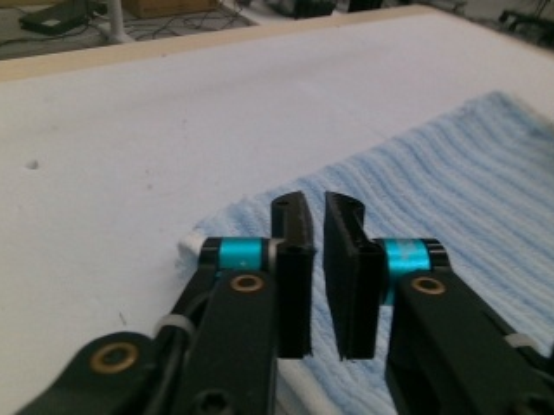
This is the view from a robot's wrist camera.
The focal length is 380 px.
what depth is the spot at (154, 113) at
Use centimetres. Roughly is fine. Say it as you would aloud. -> Twenty-three centimetres.
Along the viewing direction, how far away is the spot at (459, 256) (centimetres)? Roughly is fine. Say it as you would aloud. -> Seventeen centimetres.
Tell me the distance between the camera and the spot at (457, 168). Use centimetres. Roughly is fine. Say it as you would aloud. -> Twenty-three centimetres.
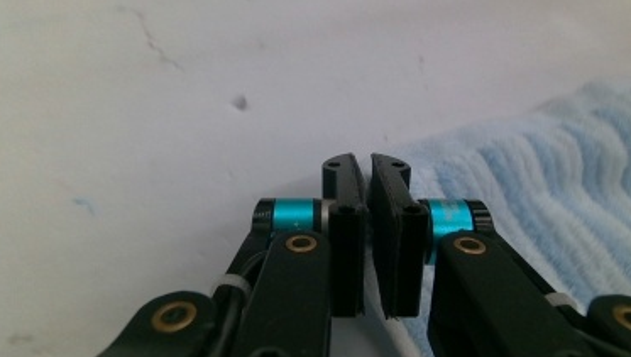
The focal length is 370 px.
what depth is the spot at (76, 97) at
Use centimetres. Roughly is fine. Say it as you would aloud. -> Twelve centimetres.
Along the viewing direction, how far away is the spot at (34, 60) (centimetres)? Roughly is fine. Say it as you would aloud. -> Thirteen centimetres.
Tell me the distance between the camera and the spot at (219, 252). Use centimetres. Roughly is fine. Say it as you would aloud. -> Ten centimetres.
